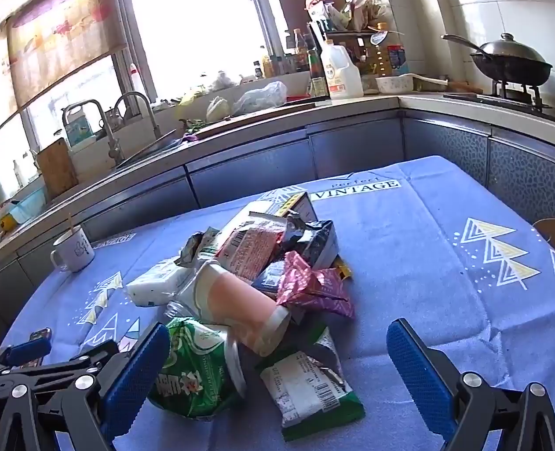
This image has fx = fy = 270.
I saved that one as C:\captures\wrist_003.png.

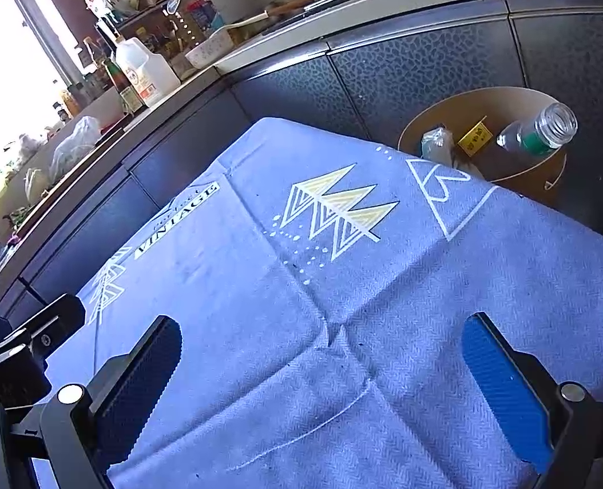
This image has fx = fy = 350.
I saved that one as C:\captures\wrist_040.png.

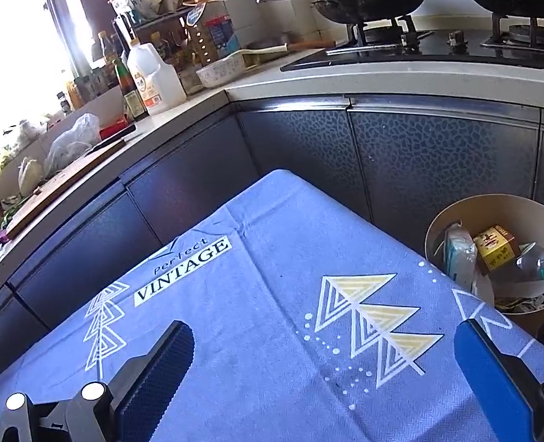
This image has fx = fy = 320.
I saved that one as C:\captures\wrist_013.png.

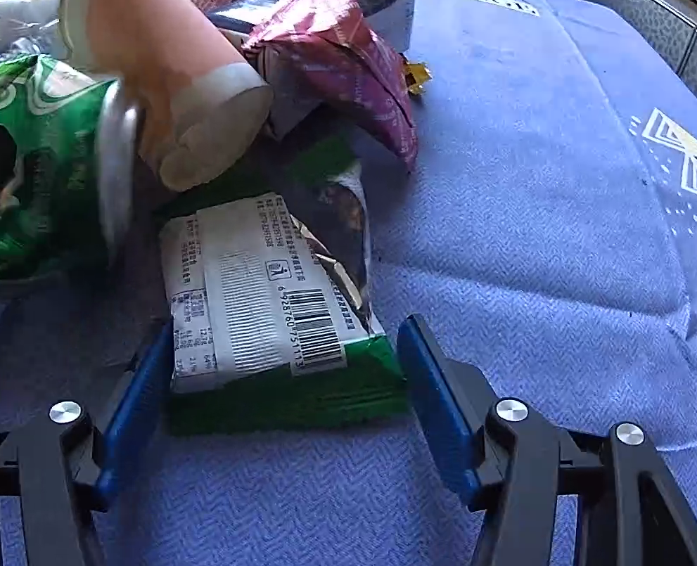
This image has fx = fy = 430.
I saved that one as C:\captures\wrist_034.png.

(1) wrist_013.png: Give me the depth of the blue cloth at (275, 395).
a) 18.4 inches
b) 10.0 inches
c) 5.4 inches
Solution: b)
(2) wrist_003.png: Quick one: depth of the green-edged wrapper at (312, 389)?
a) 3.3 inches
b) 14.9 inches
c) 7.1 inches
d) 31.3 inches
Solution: c)
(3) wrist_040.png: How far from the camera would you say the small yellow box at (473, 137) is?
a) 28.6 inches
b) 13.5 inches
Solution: b)
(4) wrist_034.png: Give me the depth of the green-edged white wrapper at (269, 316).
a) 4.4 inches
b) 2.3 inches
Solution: a)
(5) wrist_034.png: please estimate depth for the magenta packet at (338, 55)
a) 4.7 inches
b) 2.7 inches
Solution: a)
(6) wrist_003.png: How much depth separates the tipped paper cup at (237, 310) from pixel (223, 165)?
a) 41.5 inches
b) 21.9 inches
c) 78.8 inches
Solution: b)
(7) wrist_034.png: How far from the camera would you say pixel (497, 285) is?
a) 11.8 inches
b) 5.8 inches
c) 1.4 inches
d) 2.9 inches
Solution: b)
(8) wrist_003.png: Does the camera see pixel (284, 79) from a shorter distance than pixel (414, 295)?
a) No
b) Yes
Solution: a)
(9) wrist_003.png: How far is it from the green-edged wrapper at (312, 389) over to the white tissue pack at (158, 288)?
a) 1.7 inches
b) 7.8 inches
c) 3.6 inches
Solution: b)
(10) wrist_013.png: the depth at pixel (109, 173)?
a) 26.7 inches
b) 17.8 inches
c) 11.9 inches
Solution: a)
